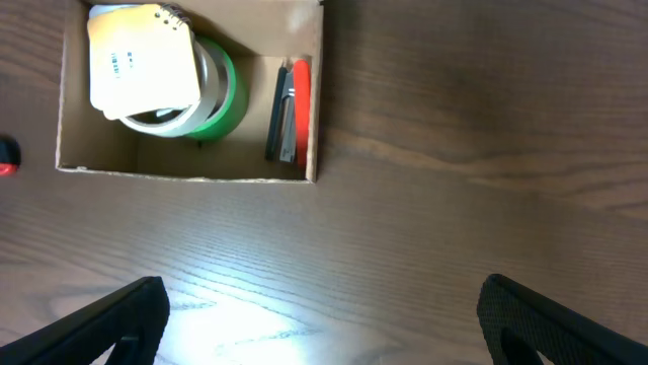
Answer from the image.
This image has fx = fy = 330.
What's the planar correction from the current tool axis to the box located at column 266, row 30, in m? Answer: left by 0.049 m / up by 0.072 m
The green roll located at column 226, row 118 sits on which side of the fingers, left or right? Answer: left
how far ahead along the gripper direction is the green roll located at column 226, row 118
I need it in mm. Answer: roughly 223 mm
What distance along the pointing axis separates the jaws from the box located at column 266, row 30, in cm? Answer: roughly 24.5 cm
